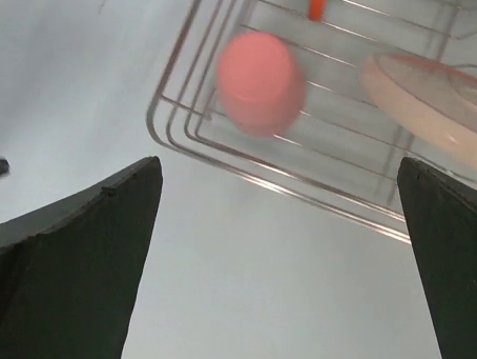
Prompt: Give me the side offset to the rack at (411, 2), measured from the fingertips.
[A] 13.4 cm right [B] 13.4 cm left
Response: [A]

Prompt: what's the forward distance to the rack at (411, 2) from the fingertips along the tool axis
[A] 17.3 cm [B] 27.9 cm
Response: [B]

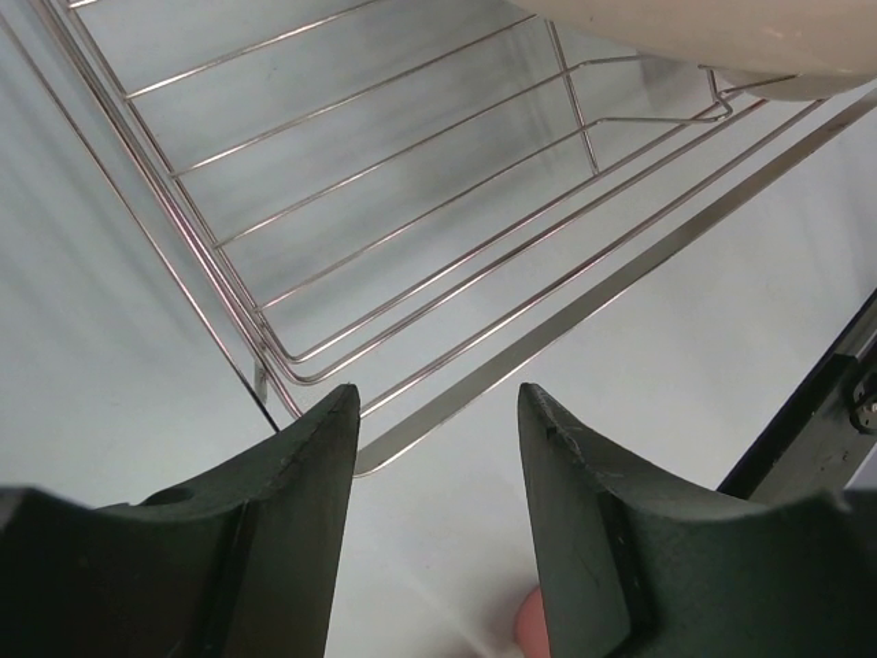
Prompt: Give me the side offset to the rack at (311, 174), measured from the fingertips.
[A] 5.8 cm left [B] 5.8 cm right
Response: [A]

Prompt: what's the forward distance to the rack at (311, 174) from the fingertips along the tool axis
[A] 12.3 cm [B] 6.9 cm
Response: [A]

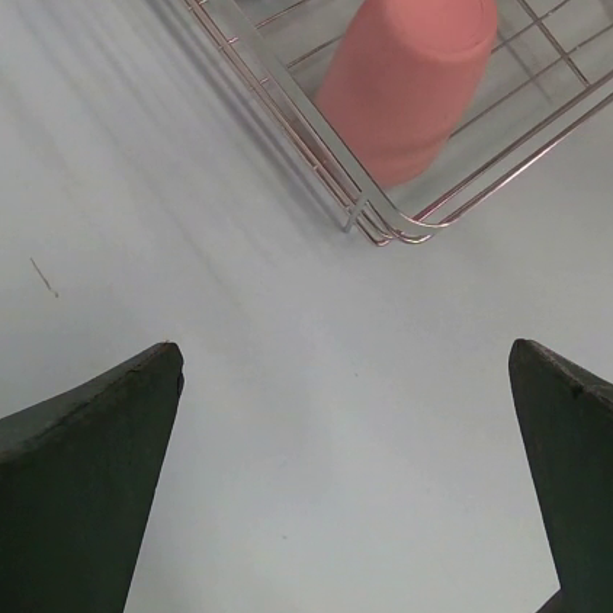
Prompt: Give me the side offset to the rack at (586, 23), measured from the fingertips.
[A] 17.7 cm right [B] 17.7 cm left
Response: [A]

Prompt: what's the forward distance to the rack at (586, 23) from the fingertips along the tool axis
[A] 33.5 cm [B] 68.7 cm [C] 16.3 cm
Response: [A]

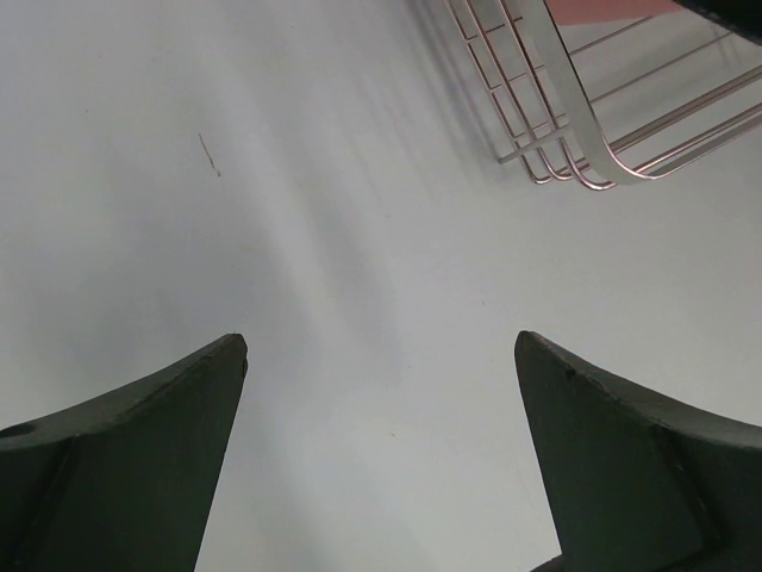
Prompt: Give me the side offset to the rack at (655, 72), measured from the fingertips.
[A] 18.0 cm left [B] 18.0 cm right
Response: [B]

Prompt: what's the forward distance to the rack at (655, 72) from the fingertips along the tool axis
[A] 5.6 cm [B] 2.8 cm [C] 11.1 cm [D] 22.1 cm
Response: [D]

